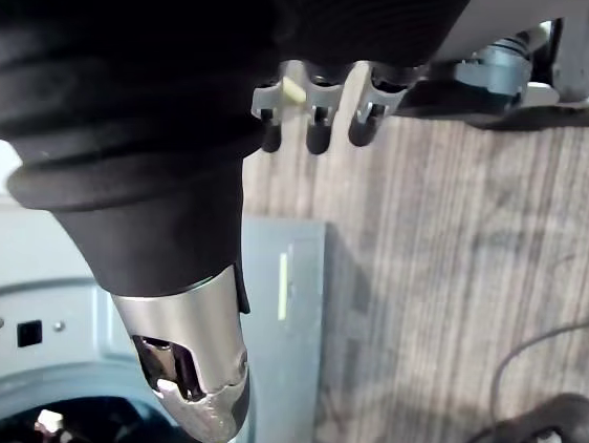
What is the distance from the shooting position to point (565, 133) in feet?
1.32

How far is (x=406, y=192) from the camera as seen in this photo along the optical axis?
49.7 cm

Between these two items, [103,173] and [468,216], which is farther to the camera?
[468,216]

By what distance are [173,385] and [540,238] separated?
480mm

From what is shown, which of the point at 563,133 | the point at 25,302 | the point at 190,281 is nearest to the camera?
the point at 190,281

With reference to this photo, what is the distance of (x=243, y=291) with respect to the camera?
0.288 ft

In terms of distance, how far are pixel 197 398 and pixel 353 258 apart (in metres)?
0.47

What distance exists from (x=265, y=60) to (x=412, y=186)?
0.47 m

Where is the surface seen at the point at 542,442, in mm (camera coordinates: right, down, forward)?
(305, 272, 387)

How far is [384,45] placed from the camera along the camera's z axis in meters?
0.08

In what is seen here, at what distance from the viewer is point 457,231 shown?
0.46m

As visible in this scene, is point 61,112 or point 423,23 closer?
point 61,112

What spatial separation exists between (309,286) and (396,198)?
0.20m

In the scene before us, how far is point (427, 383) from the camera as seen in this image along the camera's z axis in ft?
1.57

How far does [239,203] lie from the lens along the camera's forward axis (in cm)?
7.3

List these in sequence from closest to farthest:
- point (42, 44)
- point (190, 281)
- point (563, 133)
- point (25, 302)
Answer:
point (42, 44), point (190, 281), point (25, 302), point (563, 133)

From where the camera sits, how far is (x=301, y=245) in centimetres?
49.5

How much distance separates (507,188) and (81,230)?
49.7 cm

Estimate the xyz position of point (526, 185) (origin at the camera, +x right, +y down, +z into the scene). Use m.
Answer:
(0.301, -0.047, 0.423)

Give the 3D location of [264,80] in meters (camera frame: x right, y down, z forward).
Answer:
(-0.006, -0.028, 0.065)

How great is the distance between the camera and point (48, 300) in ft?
0.69

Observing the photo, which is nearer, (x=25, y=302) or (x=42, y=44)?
(x=42, y=44)

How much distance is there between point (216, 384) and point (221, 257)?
0.132 feet
